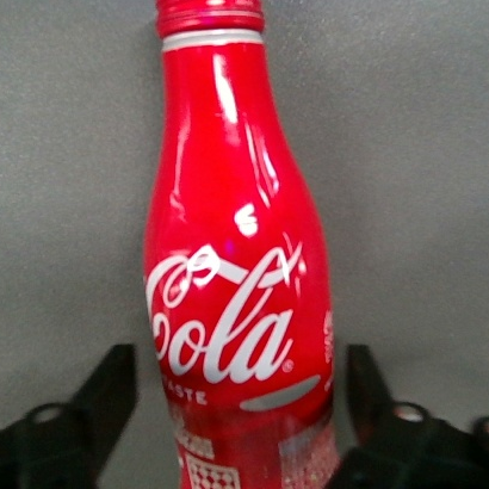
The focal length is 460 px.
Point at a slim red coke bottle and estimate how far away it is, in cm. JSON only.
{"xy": [233, 264], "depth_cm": 10.6}
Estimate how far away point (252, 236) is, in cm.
10.6
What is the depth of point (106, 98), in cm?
14.4
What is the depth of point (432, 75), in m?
0.149
